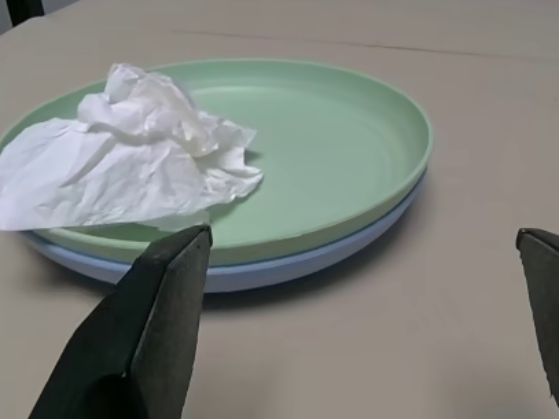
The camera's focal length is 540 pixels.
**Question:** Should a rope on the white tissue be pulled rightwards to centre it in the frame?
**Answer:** yes

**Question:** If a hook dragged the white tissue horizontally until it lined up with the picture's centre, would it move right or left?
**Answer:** right

